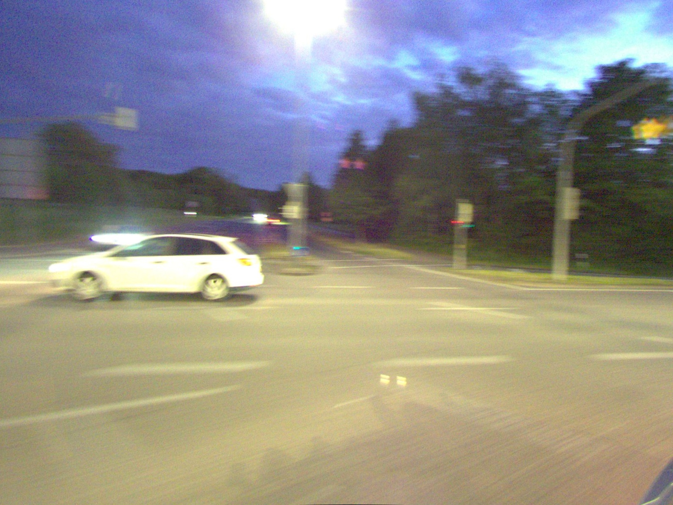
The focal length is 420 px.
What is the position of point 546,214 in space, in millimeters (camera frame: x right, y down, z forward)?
(14633, -2514, 28466)

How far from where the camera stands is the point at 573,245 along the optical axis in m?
26.9

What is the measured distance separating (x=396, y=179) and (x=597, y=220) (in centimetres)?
1538

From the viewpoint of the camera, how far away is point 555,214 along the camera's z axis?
91.5 ft

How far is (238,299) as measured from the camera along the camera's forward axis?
9.50 metres

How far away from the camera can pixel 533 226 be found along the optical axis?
94.3 ft

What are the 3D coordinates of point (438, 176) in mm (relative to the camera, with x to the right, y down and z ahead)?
(8157, -5838, 32906)

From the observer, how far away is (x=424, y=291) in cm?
1183

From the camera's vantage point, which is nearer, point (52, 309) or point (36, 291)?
point (52, 309)

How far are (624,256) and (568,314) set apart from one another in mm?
22501

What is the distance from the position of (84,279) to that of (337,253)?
24.1 m

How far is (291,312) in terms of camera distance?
7.99m

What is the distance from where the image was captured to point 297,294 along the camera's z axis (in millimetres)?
10371

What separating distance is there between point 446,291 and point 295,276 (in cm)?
571

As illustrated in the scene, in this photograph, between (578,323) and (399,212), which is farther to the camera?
(399,212)

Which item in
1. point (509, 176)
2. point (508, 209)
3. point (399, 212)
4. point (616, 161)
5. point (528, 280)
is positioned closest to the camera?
point (528, 280)

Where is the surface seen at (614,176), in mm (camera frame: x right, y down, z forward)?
(17241, -4509, 25120)

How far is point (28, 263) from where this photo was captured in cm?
1678

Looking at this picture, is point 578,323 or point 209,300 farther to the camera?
point 209,300

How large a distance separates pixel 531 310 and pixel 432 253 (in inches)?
957

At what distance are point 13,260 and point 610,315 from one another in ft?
69.1

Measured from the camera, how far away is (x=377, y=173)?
147 ft

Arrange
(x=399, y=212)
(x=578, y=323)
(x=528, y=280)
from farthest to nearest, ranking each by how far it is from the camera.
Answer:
(x=399, y=212) → (x=528, y=280) → (x=578, y=323)
